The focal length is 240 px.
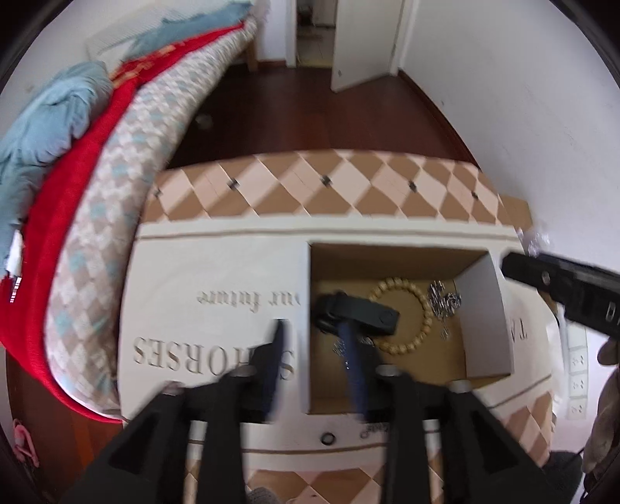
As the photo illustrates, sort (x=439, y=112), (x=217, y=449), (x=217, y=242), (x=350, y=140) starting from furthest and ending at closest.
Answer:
(x=439, y=112)
(x=350, y=140)
(x=217, y=242)
(x=217, y=449)

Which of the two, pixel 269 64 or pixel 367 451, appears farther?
pixel 269 64

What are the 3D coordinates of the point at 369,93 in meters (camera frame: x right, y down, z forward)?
(0.383, -1.139, 1.271)

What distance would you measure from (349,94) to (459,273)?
1.51m

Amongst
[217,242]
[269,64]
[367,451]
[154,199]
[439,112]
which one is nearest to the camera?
[367,451]

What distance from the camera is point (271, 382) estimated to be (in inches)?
3.19

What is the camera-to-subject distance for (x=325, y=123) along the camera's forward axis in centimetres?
106.8

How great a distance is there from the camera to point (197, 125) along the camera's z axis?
104.1 centimetres

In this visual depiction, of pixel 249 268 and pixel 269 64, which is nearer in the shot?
pixel 249 268

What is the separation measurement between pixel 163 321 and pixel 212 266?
7.9 cm

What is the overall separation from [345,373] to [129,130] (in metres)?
0.57

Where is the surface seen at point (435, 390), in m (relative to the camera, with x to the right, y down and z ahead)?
(0.045, 0.047, 0.070)

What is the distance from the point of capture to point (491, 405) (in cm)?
16.9

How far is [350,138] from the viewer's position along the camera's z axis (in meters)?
1.01

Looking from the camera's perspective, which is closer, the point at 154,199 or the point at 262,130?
the point at 154,199

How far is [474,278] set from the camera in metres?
0.20

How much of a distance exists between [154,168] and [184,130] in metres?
0.17

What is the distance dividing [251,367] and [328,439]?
0.14m

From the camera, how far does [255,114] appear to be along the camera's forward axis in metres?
1.11

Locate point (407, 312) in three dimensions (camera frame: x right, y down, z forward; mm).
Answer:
(92, 48, 214)

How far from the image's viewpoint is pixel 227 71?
1.40 m

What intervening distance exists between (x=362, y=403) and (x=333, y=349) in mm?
131

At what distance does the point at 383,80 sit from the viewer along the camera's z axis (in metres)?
1.42
